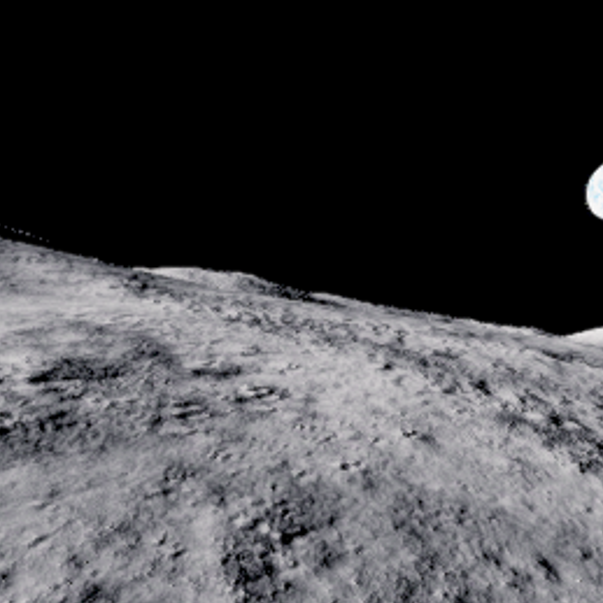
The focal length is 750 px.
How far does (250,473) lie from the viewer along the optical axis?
1599cm

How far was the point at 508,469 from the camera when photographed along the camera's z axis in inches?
761

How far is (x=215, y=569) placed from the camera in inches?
451

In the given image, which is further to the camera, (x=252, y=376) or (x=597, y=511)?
(x=252, y=376)

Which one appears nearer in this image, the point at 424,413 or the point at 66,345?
the point at 424,413

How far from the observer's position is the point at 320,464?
684 inches

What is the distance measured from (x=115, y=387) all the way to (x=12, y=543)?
11.0 metres

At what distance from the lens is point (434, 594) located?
38.2 feet

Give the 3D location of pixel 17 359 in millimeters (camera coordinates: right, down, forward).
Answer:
(-9309, 1974, 24821)

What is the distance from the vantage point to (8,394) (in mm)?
19626

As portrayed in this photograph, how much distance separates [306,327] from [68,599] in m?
39.9

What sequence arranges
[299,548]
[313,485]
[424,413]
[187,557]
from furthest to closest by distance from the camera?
[424,413], [313,485], [299,548], [187,557]

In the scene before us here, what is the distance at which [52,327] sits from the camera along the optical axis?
35.2m

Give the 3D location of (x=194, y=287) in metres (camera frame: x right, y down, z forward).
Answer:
(-10.89, -1.25, 76.87)

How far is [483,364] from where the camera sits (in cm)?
4149

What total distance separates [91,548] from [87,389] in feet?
34.0

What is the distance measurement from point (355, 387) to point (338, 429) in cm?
700

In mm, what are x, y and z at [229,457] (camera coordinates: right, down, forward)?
(-1605, 3561, 16879)

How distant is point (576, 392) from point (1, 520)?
2951cm

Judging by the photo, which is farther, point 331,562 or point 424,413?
point 424,413

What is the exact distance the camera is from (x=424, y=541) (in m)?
13.7

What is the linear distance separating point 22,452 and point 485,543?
9333 millimetres

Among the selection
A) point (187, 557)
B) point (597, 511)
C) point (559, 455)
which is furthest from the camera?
point (559, 455)
